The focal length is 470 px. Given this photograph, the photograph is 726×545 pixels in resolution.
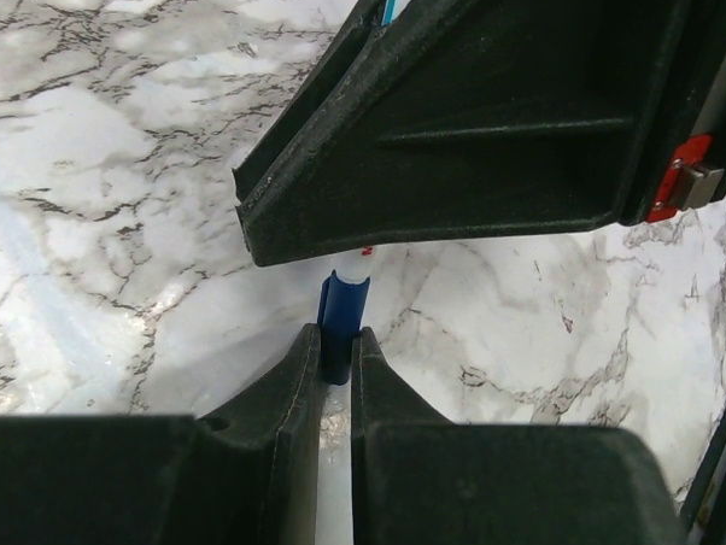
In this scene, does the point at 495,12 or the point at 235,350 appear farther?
the point at 235,350

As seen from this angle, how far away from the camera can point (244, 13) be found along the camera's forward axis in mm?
180

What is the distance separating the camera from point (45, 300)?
0.121 metres

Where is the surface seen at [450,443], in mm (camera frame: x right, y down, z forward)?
(6, 12, 33)

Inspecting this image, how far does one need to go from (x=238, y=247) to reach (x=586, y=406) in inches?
6.72

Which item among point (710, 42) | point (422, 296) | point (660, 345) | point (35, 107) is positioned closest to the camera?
point (710, 42)

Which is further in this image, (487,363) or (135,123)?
(487,363)

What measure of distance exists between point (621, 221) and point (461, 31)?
55 millimetres

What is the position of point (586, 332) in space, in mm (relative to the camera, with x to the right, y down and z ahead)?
(109, 29, 230)

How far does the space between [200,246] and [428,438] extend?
0.127 metres

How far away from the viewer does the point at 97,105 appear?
0.465 ft

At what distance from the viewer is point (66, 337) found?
0.396 feet

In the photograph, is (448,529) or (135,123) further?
(135,123)

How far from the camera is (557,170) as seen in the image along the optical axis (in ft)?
0.354

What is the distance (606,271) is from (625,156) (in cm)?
17.9

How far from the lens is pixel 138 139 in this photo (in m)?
0.145

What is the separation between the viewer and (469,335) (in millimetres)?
191

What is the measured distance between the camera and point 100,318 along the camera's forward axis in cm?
12.6

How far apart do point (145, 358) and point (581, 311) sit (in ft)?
0.648

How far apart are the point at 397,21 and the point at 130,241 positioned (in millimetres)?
96

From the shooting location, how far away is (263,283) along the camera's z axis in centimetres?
15.3

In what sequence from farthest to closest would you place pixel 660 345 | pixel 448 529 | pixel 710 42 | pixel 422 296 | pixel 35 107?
pixel 660 345 > pixel 422 296 > pixel 35 107 > pixel 710 42 > pixel 448 529

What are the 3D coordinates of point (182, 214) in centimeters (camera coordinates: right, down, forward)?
(-5.6, -1.8, 14.6)
